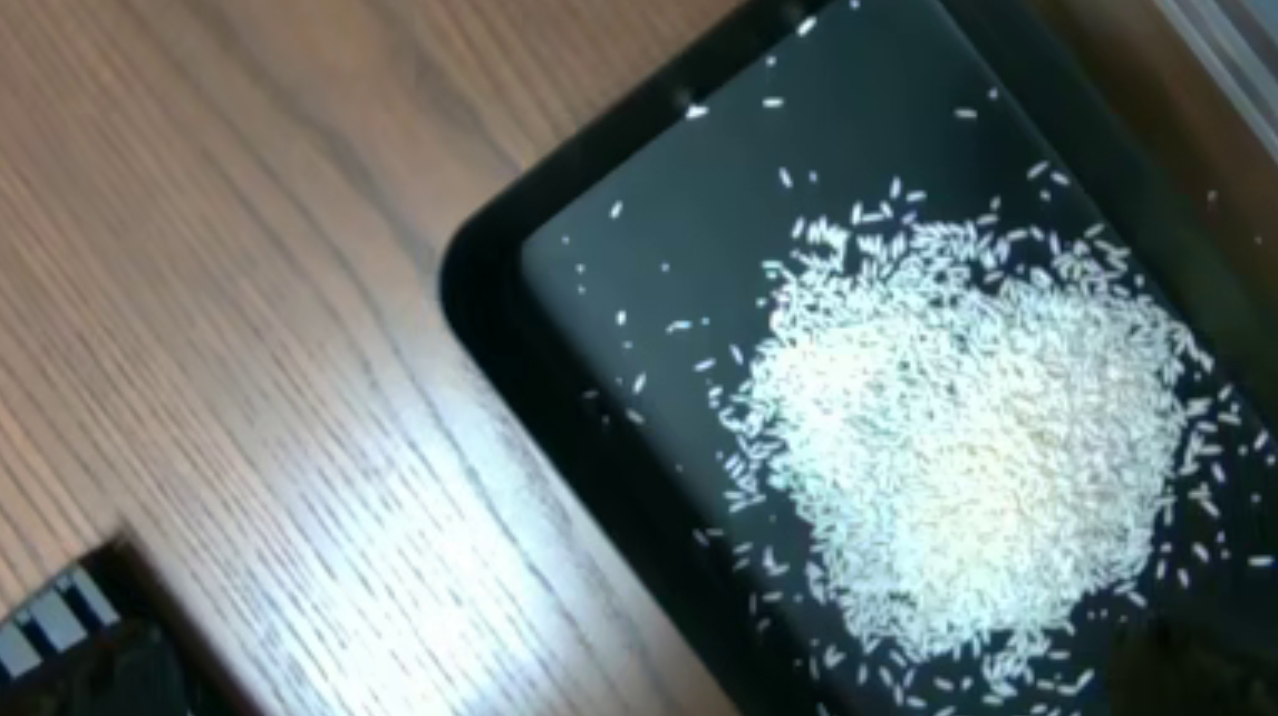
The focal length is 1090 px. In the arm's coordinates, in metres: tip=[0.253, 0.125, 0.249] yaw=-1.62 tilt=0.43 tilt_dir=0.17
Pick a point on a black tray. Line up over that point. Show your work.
Black tray: pixel (884, 75)
Where the gripper would land: (710, 361)
Error right in the picture: about 0.054 m
Error up in the picture: about 0.092 m
Picture right, in the arm's axes = (cos(yaw), sin(yaw)) = (cos(-1.62), sin(-1.62)) = (-0.049, -0.999)
Picture up, in the arm's axes = (-sin(yaw), cos(yaw)) = (0.999, -0.049)
Move = error right * picture right + error up * picture up = 0.054 * (-0.049, -0.999) + 0.092 * (0.999, -0.049) = (0.089, -0.058) m
New position = tip + move = (0.253, 0.125) + (0.089, -0.058) = (0.342, 0.067) m
Length of the move = sqrt(0.089^2 + (-0.058)^2) = 0.106 m
Lined up before the move (within 0.02 m)? 0.106 >= 0.02, so no
